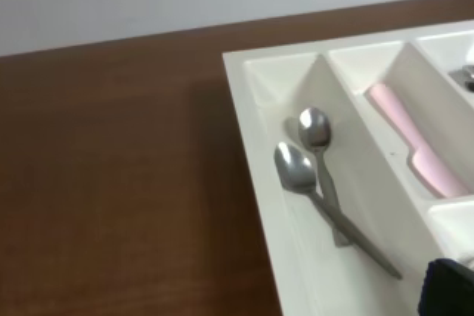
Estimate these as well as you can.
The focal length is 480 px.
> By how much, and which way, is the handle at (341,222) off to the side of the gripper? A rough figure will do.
10 cm right
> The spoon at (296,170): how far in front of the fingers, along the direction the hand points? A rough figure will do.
24 cm
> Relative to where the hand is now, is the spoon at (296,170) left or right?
right
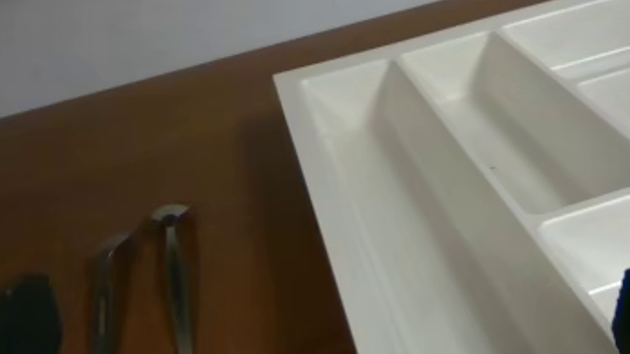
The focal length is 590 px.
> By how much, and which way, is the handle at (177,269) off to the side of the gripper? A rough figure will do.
10 cm left
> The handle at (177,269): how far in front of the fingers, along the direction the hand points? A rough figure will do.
20 cm
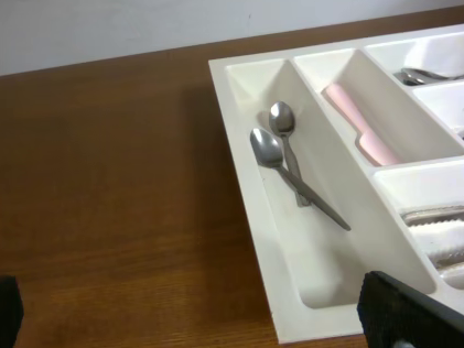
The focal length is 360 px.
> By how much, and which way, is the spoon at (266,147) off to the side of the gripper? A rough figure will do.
7 cm right
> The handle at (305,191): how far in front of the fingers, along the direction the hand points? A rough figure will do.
20 cm
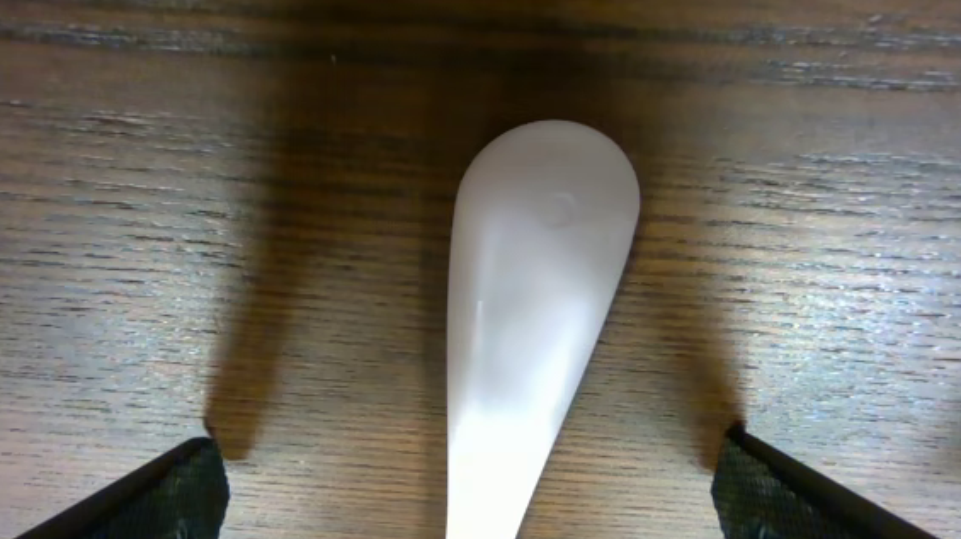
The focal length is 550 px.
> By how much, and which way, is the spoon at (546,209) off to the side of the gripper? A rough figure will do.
1 cm right
